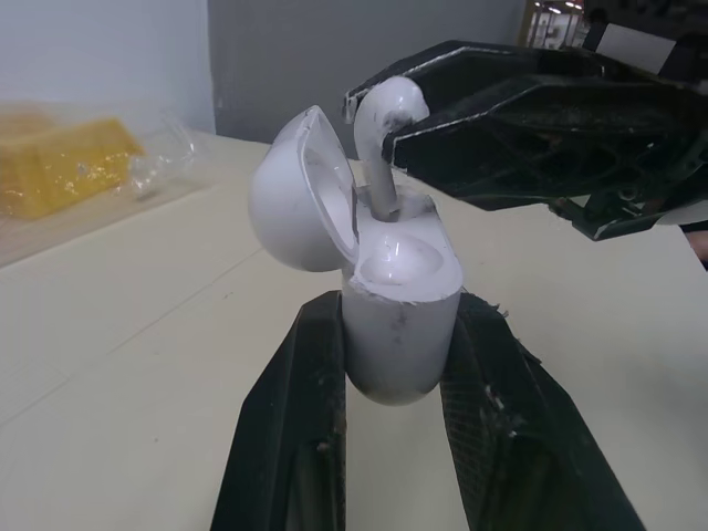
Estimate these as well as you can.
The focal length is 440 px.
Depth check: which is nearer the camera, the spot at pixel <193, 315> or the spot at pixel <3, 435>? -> the spot at pixel <3, 435>
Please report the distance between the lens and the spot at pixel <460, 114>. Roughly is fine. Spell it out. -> seventy-seven millimetres
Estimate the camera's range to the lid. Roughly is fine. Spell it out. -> sixty-six millimetres
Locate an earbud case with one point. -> <399, 322>
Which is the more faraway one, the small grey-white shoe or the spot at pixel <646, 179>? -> small grey-white shoe not visible
